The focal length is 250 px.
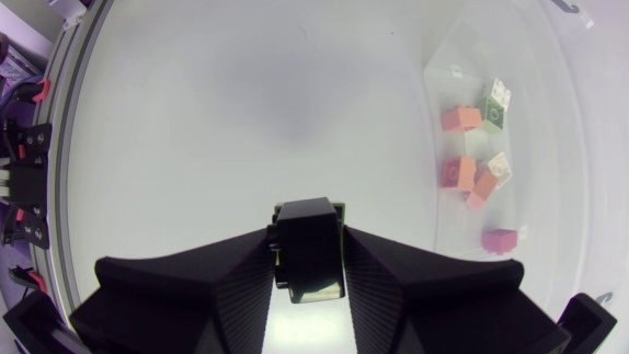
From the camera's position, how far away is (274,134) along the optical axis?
0.23 metres

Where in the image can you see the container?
(570, 125)

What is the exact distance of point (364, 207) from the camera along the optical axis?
0.23 meters

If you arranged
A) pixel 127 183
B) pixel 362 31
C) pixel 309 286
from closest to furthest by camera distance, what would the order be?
1. pixel 309 286
2. pixel 127 183
3. pixel 362 31

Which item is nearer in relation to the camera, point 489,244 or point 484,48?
point 489,244

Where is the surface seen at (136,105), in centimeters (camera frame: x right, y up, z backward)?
(-20.1, 7.8, -22.0)

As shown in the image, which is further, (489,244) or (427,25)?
(427,25)

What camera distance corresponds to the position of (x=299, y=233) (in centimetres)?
9.0

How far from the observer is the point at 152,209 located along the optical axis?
21.6 centimetres

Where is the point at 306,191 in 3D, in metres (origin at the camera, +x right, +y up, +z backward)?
(-0.008, -0.013, -0.228)

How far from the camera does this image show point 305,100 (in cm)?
23.4

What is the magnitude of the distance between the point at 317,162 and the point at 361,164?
1.64 inches

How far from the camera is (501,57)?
0.26 metres

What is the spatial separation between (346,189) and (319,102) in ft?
0.29

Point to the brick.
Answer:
[309,260]

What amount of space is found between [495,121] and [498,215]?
0.371ft

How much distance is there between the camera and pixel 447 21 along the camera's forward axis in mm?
256

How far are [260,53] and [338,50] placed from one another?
82 millimetres

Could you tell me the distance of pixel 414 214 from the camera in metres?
0.23
